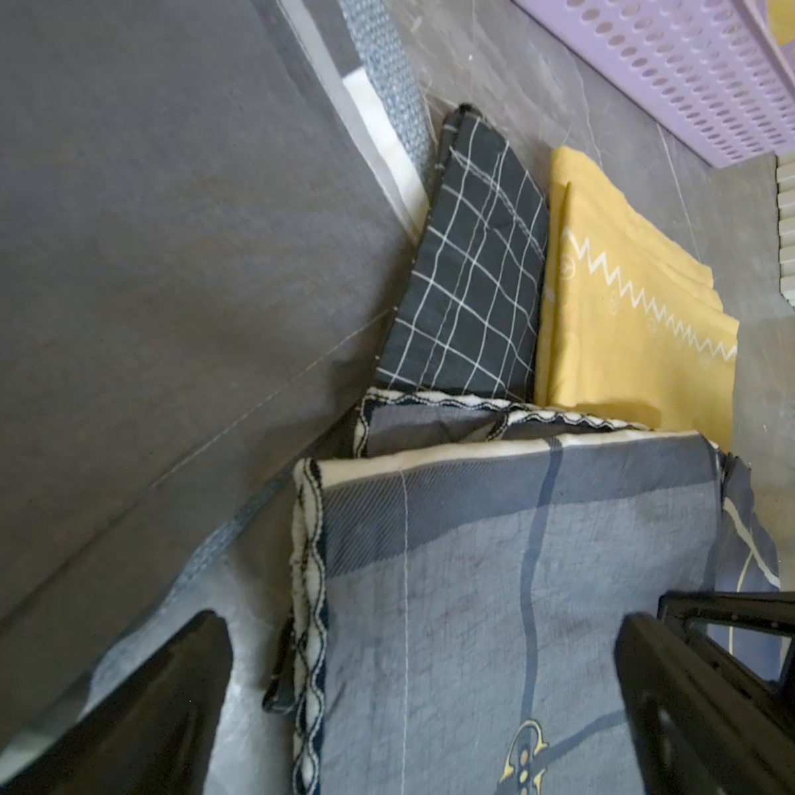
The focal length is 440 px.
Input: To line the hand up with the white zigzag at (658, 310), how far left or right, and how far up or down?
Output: right 14.9 cm; up 0.3 cm
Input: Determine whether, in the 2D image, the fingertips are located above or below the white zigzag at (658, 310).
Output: below
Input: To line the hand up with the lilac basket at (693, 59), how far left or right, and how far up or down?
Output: right 17.4 cm; up 13.4 cm
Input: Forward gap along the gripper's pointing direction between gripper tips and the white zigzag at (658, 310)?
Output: 20.1 cm
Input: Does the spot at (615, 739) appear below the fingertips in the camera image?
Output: yes
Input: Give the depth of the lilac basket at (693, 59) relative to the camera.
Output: 27.9 cm
